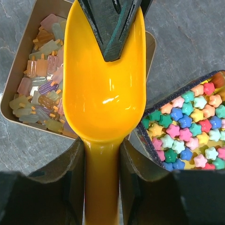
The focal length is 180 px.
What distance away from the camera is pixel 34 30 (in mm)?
275

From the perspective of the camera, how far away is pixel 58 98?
0.29 metres

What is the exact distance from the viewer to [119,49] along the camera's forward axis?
140mm

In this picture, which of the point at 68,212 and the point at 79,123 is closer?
the point at 68,212

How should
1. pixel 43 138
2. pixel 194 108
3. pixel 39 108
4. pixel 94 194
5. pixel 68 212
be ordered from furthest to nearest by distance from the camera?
pixel 194 108, pixel 43 138, pixel 39 108, pixel 94 194, pixel 68 212

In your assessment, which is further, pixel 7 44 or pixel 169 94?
pixel 169 94

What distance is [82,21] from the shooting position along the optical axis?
0.14 metres

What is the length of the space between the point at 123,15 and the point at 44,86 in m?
0.20

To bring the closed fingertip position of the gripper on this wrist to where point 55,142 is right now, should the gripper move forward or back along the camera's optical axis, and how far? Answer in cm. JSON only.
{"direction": "forward", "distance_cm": 15.2}

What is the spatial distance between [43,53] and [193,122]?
28.5 cm

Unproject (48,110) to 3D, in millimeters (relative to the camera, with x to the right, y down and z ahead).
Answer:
(-100, -3, 280)

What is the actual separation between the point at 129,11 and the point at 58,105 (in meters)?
0.20

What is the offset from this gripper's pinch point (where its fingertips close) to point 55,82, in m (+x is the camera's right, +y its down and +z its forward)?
(-0.083, -0.069, 0.142)

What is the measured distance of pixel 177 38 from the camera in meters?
0.34

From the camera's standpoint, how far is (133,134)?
0.32 meters

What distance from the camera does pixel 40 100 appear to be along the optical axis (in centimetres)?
28.6

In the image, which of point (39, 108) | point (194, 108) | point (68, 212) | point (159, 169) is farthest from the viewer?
point (194, 108)

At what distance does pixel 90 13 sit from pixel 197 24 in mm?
293

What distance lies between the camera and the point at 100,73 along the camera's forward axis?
0.15 metres

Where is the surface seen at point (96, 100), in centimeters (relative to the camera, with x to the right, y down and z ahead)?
(-1.2, -1.0, 14.2)

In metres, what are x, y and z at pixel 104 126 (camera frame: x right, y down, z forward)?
(-0.006, 0.010, 0.126)

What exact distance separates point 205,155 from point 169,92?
131 mm

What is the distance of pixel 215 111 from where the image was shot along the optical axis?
1.111 feet

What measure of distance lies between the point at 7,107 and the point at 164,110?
0.25m

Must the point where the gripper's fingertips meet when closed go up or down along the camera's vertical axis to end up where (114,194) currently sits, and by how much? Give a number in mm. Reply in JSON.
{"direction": "down", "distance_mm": 35}

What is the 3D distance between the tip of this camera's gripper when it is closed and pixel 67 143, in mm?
172

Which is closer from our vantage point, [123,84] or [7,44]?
[123,84]
